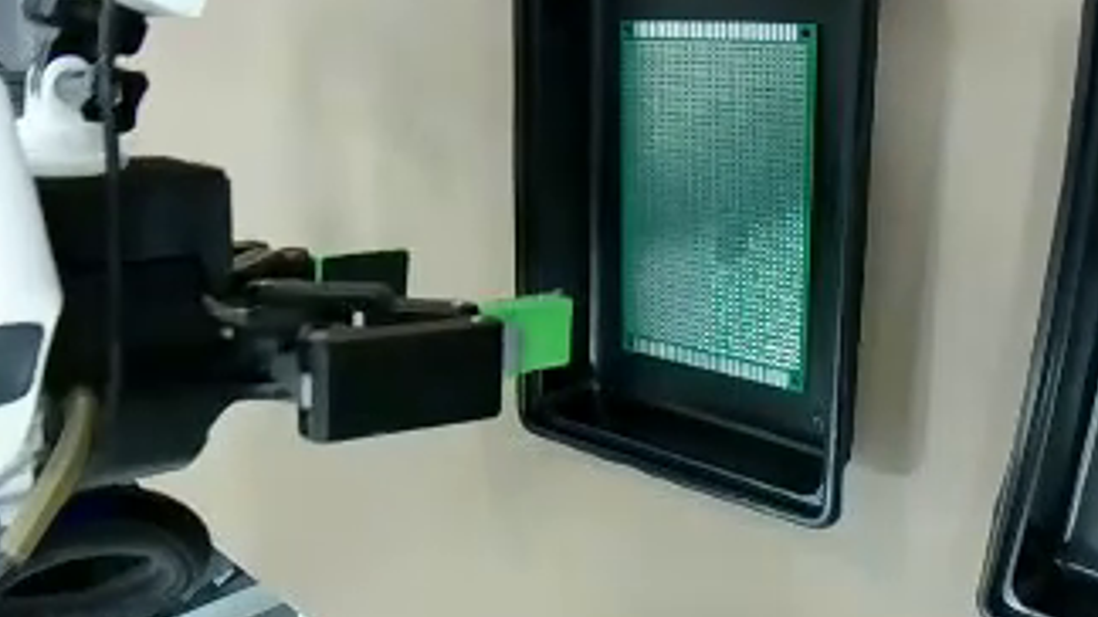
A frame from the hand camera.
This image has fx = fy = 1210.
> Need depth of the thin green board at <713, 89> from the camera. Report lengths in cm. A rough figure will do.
39 cm
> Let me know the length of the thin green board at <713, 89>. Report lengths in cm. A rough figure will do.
12 cm
